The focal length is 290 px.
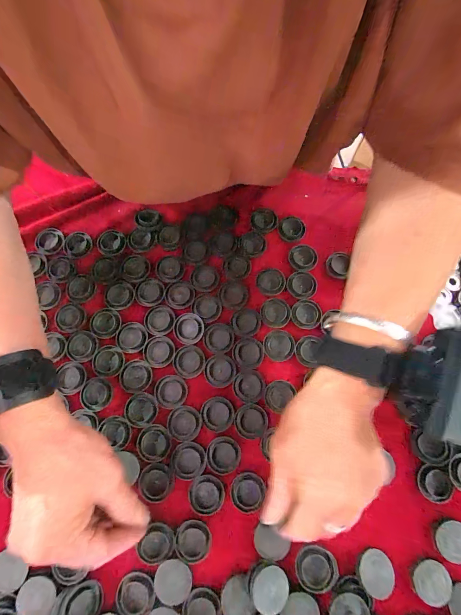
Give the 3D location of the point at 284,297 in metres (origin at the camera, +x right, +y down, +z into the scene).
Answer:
(0.061, -0.011, 0.319)

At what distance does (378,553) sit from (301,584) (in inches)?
2.98

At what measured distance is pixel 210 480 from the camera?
27.1cm

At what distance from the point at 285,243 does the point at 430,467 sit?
268 millimetres

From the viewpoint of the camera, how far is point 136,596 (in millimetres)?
247

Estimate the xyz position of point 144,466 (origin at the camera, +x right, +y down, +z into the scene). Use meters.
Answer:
(-0.083, 0.152, 0.274)

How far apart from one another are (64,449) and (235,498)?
162 mm

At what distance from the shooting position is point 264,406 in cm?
28.9

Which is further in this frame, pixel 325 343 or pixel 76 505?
pixel 325 343

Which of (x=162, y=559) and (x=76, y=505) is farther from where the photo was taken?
(x=162, y=559)

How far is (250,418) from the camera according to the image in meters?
0.29

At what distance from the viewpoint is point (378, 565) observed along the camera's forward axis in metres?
0.25

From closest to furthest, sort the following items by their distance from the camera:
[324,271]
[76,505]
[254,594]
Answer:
[76,505] → [254,594] → [324,271]

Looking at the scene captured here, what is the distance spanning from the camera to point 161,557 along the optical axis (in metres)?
0.26

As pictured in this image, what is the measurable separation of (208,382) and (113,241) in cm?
19.7

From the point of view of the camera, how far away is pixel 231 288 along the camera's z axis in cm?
32.4

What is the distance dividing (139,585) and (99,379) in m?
0.18

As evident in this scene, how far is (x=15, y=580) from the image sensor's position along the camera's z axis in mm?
250

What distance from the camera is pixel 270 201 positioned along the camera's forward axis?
33.9 centimetres

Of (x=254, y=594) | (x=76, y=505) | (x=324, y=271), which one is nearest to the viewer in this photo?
(x=76, y=505)

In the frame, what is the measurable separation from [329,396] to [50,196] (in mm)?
382

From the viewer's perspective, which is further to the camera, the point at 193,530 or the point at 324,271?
the point at 324,271

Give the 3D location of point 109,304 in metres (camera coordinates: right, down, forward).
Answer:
(-0.134, -0.004, 0.316)
